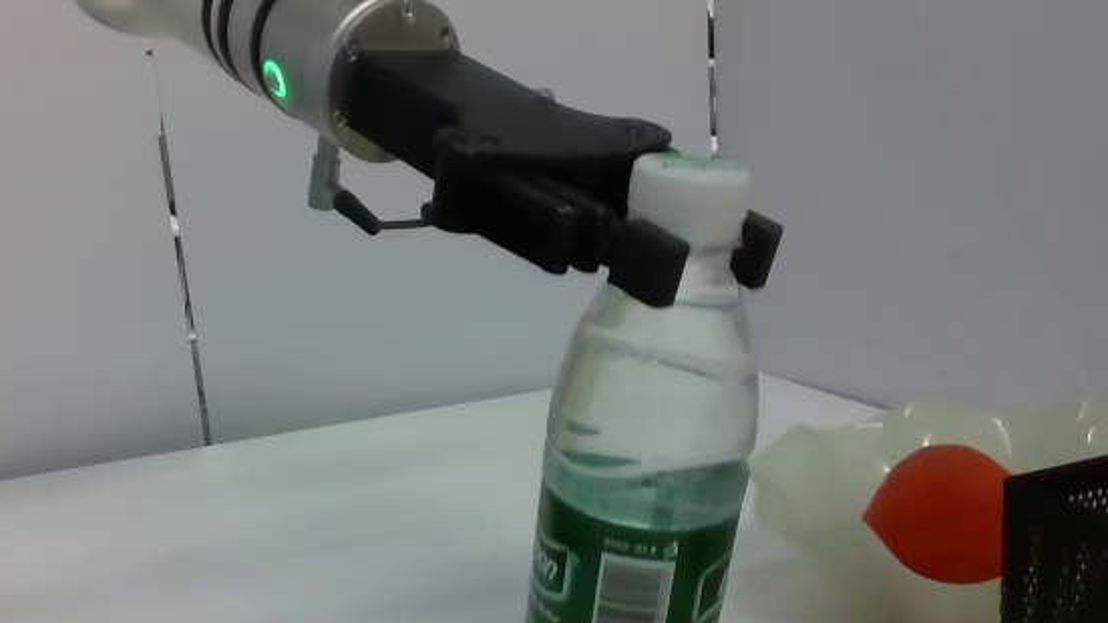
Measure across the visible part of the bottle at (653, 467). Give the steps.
Real span: about 5.9 cm
Endpoints: (545, 448), (745, 484)
Span in the image = sqrt((745 - 545)^2 + (484 - 448)^2) = 203 px
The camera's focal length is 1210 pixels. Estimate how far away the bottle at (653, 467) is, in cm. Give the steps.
Depth = focal length * real span / span in the image = 1210 * 5.9 / 203 = 35.2 cm
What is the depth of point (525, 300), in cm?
93.3
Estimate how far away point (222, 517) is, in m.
0.698
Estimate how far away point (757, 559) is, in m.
0.570
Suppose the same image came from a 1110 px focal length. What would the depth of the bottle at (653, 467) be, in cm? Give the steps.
Depth = focal length * real span / span in the image = 1110 * 5.9 / 203 = 32.3 cm
